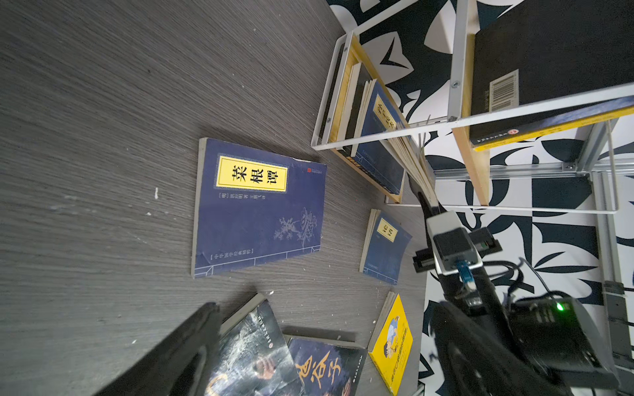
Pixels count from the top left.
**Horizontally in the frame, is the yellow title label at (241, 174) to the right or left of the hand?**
left

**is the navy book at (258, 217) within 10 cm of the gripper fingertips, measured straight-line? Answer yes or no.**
no

